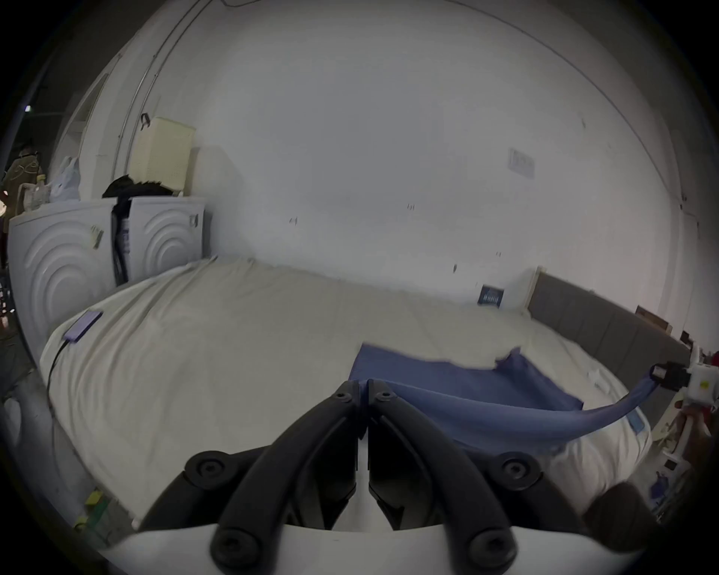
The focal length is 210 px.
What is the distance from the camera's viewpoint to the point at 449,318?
838mm

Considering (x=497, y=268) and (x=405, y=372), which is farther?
(x=497, y=268)

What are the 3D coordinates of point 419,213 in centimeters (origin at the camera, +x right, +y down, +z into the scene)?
(33.3, -41.6, 111.7)

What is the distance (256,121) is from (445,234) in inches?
54.81

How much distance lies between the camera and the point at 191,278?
671 millimetres

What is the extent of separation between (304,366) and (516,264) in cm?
140.0

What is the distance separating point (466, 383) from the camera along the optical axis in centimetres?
44.0

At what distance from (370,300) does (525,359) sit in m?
0.619

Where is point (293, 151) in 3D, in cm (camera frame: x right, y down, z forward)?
(-38.7, -80.5, 104.6)

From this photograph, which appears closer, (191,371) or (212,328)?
(191,371)

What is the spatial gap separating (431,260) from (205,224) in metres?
1.522

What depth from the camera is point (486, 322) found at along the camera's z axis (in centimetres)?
85.6

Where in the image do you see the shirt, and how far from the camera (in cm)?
(448, 381), 44.4 cm

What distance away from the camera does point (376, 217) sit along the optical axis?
113.8cm

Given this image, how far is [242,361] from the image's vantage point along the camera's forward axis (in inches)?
15.03

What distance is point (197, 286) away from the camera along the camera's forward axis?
622mm

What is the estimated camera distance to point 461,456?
0.154 ft
